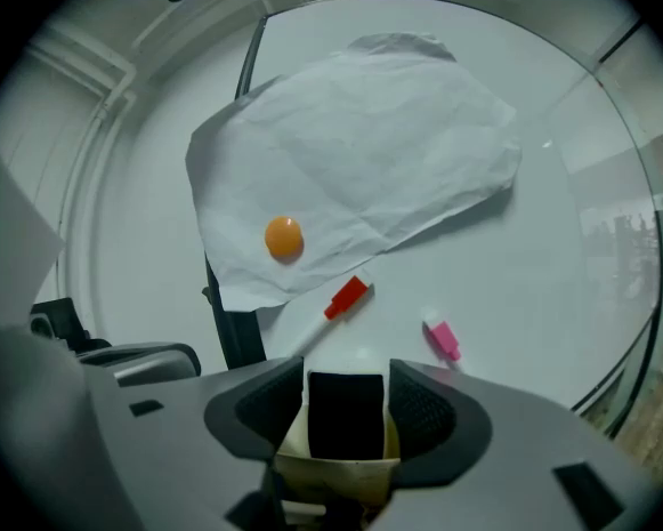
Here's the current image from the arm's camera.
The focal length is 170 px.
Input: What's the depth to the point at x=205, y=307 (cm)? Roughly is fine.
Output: 23 centimetres
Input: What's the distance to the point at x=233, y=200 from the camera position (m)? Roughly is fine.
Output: 0.14 metres
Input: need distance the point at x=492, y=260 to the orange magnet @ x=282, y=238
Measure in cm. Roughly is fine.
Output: 16 centimetres
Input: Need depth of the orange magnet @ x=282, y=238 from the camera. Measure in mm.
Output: 126 millimetres
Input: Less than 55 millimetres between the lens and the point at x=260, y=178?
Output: no
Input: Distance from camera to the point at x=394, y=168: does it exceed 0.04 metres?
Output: yes
